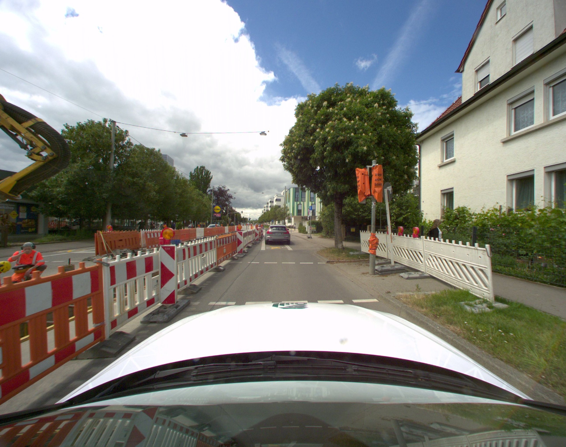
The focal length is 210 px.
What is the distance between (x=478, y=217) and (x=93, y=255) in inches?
723

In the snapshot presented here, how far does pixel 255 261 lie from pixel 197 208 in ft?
117

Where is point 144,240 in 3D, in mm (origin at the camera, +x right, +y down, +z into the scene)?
(-8032, 1031, 11908)

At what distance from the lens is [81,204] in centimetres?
1645

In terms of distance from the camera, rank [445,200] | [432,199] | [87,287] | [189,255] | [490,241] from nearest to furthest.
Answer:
1. [87,287]
2. [189,255]
3. [490,241]
4. [445,200]
5. [432,199]

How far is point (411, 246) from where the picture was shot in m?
6.27

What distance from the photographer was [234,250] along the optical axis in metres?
9.72

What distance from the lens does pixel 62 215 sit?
17.8 metres

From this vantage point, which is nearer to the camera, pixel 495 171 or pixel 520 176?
pixel 520 176

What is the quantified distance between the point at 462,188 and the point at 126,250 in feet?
56.5

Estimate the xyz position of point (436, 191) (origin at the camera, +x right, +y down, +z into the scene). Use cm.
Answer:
(918, -186, 1298)

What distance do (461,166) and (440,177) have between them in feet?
5.01

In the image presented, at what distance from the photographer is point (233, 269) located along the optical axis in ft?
22.9

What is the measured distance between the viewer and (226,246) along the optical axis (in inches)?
330

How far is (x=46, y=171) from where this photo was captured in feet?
16.0

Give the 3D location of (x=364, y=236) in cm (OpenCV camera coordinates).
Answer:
(350, 62, 951)

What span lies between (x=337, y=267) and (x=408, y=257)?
2218 mm

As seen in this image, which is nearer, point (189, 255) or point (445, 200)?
point (189, 255)

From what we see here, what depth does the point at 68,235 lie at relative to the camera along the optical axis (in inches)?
703

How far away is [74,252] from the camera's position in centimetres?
1155

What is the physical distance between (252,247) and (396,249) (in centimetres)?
879

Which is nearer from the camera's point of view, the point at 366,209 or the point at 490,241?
the point at 490,241

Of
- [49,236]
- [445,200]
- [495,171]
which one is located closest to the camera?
[495,171]
